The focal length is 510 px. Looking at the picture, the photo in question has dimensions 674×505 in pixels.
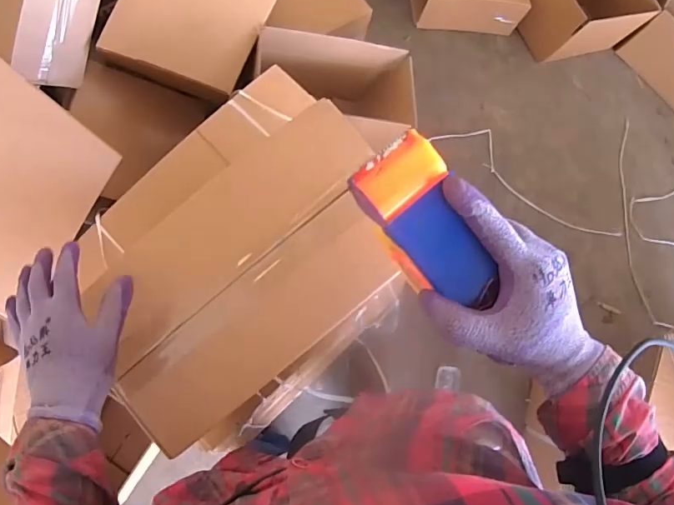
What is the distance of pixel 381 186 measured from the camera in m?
0.331

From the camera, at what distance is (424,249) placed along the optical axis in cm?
33.3

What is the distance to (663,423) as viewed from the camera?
2.532 feet

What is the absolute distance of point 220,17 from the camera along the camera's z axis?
97.1cm

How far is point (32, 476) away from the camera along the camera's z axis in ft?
0.928

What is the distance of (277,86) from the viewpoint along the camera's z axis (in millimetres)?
822

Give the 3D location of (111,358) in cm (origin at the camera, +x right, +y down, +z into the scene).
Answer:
(-17.7, 8.0, 36.7)

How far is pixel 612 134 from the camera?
1401mm

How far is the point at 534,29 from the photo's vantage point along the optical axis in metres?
1.349

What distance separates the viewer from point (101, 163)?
2.566ft
